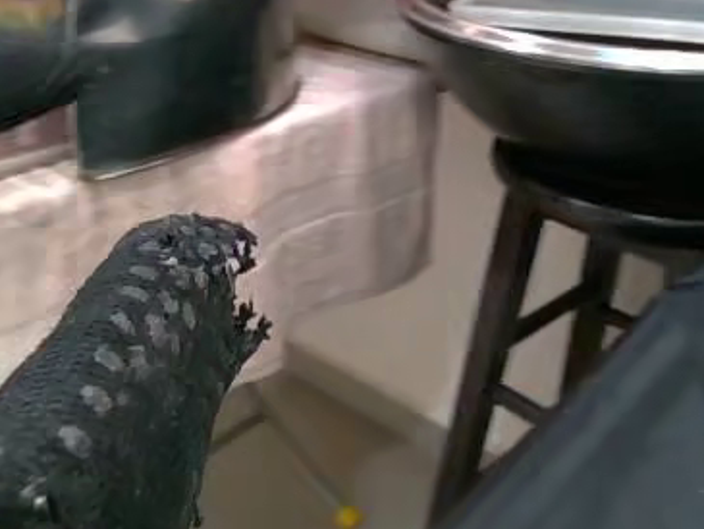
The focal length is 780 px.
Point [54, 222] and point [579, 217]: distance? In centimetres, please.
34.6 centimeters
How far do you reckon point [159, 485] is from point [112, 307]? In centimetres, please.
1.7 centimeters
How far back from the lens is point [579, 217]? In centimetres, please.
53.8 centimeters
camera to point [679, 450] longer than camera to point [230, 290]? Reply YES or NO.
YES
